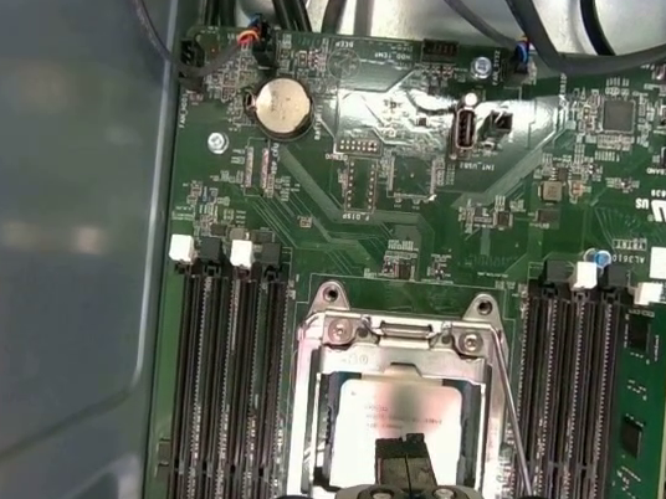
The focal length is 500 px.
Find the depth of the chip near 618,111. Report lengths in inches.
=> Depth: 7.1 in.
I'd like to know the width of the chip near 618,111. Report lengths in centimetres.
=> It measures about 1.2 cm.
